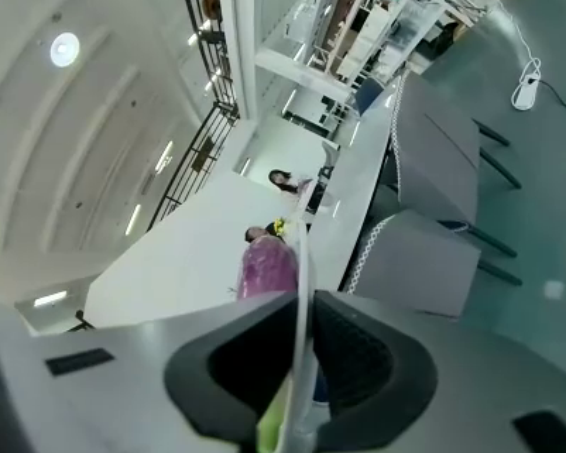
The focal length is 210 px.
### What's the camera's distance to the spot at column 271, row 140 in m? Format: JSON
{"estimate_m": 6.43}

### what depth is the spot at column 325, row 110 at
(in m) Format: JSON
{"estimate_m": 6.85}

### farther from camera: the spot at column 360, row 219 or the spot at column 191, row 65? Format: JSON
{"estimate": "spot at column 191, row 65"}

### What's the difference between how far the spot at column 155, row 155 is and how far the spot at column 205, row 220 is from the camera in m? Format: JSON
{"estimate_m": 3.73}

